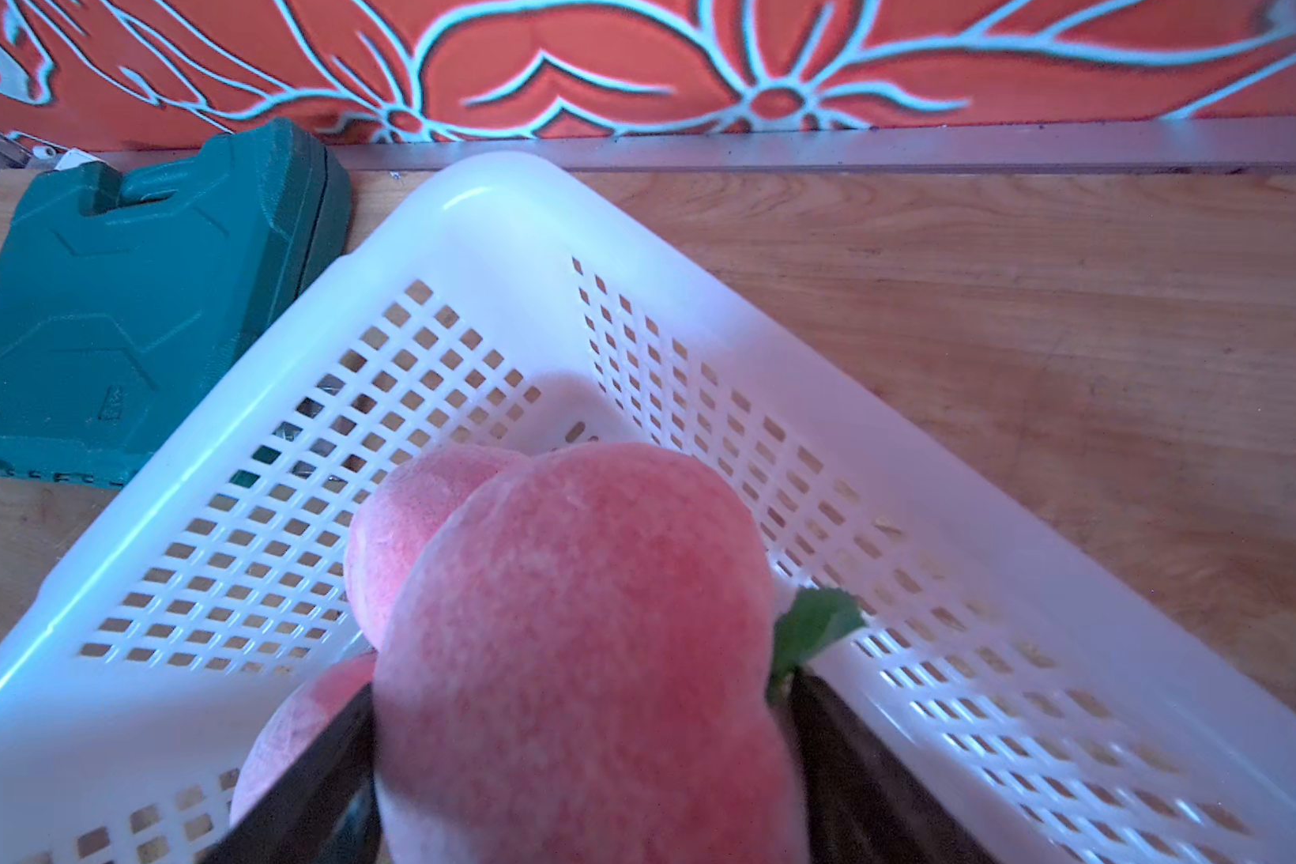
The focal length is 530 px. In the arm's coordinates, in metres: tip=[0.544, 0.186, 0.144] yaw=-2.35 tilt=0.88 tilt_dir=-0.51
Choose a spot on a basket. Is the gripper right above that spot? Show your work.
Basket: pixel (512, 322)
Where the gripper would land: (597, 709)
Gap right in the picture ≈ -0.052 m
Gap up in the picture ≈ 0.113 m
Picture right, in the arm's axes = (cos(yaw), sin(yaw)) = (cos(-2.35), sin(-2.35)) = (-0.703, -0.711)
Picture up, in the arm's axes = (-sin(yaw), cos(yaw)) = (0.711, -0.703)
Move = gap right × picture right + gap up × picture up = -0.052 × (-0.703, -0.711) + 0.113 × (0.711, -0.703) = (0.117, -0.042) m
New position = tip + move = (0.544, 0.186) + (0.117, -0.042) = (0.661, 0.144) m
Distance to move = √(0.117² + (-0.042)²) = 0.124 m
Lined up (within 0.02 m)? 0.124 ≥ 0.02, so no
